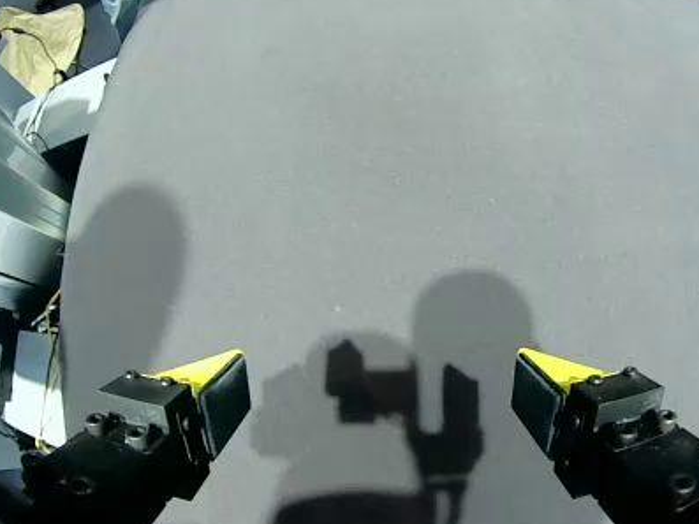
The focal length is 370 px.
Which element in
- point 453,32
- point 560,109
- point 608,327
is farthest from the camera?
point 453,32

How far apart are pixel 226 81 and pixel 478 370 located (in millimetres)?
298

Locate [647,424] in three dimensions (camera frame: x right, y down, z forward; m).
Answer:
(0.064, 0.039, 0.057)

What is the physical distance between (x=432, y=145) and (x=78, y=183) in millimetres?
326

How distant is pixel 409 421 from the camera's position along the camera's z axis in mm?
204

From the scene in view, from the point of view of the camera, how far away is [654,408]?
6.0 cm

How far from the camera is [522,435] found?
19.1 centimetres

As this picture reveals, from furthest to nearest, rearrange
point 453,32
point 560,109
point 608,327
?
point 453,32 → point 560,109 → point 608,327

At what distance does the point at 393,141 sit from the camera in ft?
0.816

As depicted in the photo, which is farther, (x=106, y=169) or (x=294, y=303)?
(x=106, y=169)

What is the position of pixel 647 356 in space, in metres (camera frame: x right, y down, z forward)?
(0.195, 0.070, 0.186)

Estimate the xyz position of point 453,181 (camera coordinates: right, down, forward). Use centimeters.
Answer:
(6.8, -5.2, 23.5)

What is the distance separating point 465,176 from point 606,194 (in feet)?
0.350

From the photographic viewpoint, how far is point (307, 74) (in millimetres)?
275

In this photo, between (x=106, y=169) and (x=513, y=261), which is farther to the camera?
(x=106, y=169)

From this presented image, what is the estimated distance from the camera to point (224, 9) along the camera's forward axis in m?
0.317

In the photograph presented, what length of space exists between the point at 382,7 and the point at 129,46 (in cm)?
29.9

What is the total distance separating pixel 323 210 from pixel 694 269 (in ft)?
0.926

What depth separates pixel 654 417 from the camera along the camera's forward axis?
5.7 cm

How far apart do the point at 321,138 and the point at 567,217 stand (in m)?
0.182

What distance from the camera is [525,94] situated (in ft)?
0.798

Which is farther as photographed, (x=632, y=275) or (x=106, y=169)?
(x=106, y=169)

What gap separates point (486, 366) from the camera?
0.205 metres
